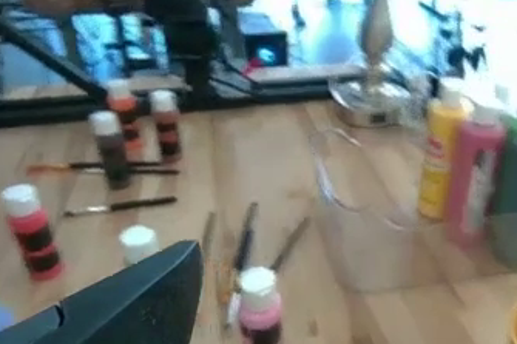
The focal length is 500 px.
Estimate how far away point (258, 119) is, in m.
0.84
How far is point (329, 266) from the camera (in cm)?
53.2
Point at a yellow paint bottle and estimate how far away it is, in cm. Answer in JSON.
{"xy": [446, 108], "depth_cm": 53.5}
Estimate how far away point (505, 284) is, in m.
0.51
